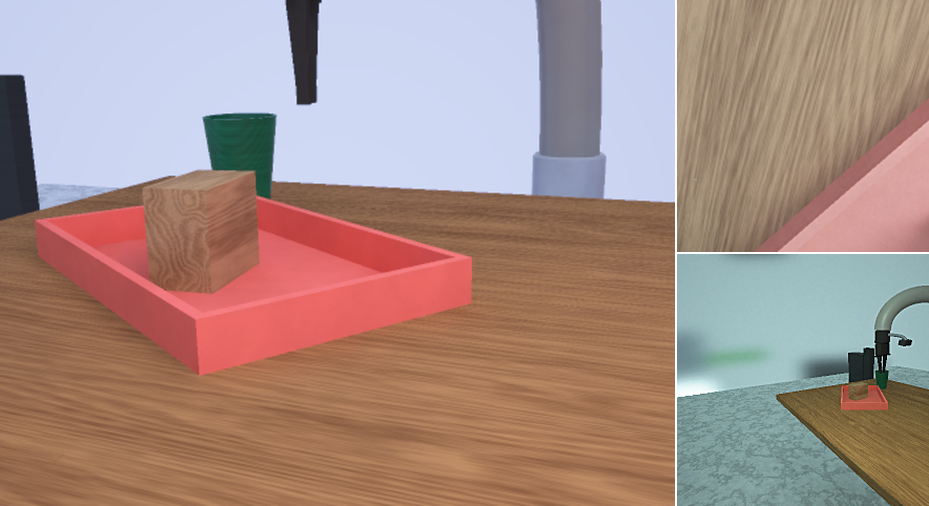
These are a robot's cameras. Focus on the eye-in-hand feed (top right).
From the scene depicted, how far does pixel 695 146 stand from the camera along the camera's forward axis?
26.8 centimetres

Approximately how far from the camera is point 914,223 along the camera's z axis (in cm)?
27.0

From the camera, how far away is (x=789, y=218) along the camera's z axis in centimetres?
27.9

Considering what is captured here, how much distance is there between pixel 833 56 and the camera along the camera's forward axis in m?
0.243

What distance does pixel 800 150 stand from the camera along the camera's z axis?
26.3 cm

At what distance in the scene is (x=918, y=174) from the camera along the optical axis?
10.19 inches

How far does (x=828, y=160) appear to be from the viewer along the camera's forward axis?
10.39 inches

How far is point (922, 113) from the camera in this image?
0.768 ft

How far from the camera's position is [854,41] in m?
0.239
